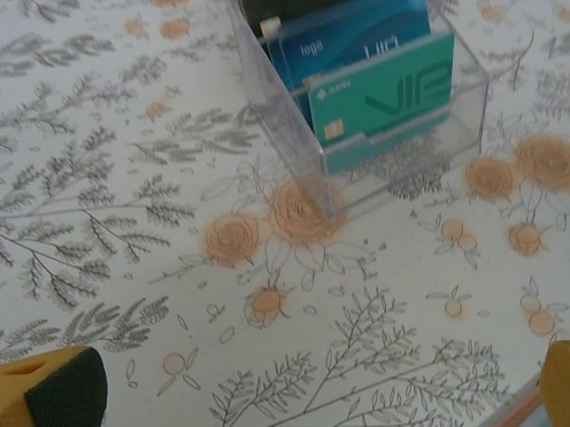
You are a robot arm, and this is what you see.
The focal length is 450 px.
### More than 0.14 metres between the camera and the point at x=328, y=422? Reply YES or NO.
YES

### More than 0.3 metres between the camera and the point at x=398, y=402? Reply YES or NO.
NO

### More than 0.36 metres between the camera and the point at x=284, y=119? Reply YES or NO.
NO

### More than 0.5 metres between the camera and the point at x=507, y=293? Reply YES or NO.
NO

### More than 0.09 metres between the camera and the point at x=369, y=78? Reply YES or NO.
YES

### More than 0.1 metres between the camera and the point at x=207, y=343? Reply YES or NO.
YES

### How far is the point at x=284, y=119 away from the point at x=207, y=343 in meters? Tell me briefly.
The distance is about 0.114 metres.

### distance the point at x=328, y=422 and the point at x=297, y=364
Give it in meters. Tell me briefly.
Approximately 0.028 metres.

